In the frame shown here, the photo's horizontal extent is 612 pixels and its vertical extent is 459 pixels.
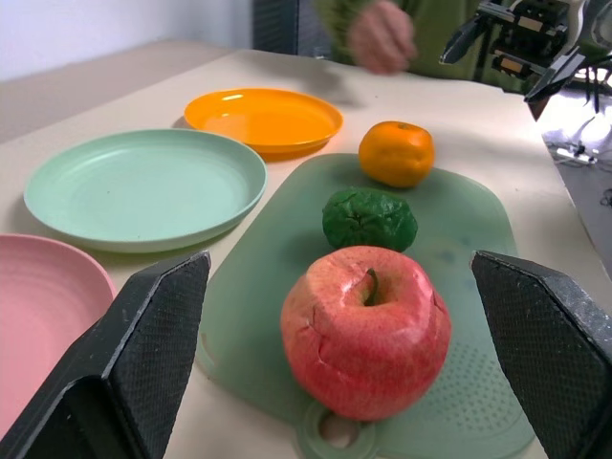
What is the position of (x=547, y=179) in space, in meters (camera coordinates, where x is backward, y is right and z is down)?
(-0.423, 0.273, -0.059)

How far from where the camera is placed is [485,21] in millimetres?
361

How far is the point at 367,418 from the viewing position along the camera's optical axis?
0.163 metres

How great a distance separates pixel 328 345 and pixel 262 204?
0.204 metres

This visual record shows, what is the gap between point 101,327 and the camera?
0.064 m

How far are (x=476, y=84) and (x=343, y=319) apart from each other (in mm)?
757

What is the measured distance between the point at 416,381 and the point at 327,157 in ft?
1.008

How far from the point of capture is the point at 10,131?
421mm

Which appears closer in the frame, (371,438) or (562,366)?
(562,366)

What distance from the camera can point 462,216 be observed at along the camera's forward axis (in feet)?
1.126

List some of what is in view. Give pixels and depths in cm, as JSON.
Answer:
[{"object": "apple", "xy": [365, 330], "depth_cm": 15.0}]

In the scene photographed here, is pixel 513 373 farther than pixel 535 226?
No

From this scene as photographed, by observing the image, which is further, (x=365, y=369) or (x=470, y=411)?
(x=470, y=411)

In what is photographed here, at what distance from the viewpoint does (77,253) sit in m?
0.234

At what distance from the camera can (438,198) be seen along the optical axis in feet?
1.199

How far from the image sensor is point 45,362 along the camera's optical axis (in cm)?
19.1

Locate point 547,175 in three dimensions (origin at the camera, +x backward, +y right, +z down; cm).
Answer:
(-43.1, 27.8, -6.4)

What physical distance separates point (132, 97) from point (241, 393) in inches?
19.61
